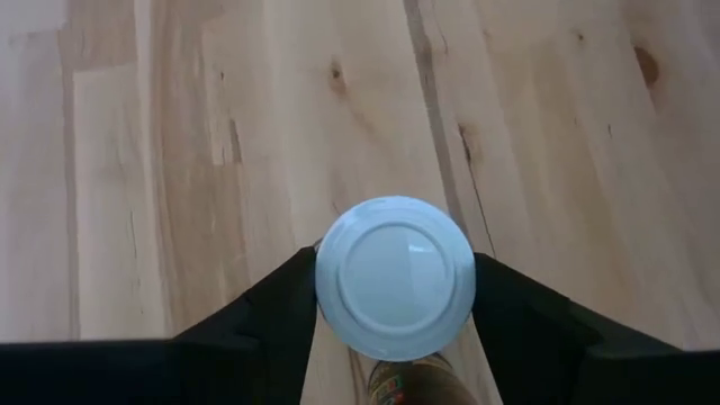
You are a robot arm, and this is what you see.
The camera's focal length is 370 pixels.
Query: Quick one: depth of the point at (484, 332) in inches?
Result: 3.7 inches.
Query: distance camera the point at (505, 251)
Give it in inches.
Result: 8.1 inches.
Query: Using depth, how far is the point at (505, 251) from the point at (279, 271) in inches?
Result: 6.0 inches.
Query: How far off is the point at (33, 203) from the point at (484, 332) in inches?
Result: 10.7 inches.
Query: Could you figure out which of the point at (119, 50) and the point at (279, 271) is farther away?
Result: The point at (119, 50).
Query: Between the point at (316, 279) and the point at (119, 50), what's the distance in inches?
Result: 9.5 inches.
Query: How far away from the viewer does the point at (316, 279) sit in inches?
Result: 3.8 inches.
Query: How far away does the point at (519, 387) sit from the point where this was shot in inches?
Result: 3.1 inches.
